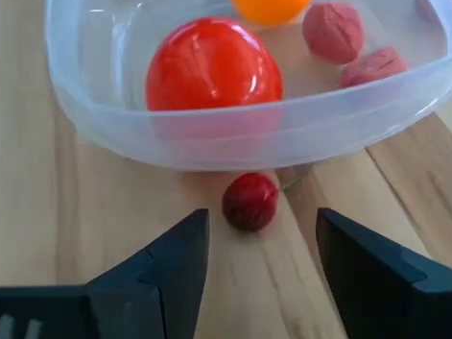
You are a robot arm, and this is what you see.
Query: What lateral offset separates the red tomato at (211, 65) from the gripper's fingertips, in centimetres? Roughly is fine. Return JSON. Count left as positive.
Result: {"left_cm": 2}
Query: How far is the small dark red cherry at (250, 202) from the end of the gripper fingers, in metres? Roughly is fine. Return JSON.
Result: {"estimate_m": 0.02}
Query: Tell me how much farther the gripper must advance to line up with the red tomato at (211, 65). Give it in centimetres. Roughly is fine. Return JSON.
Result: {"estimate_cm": 2}
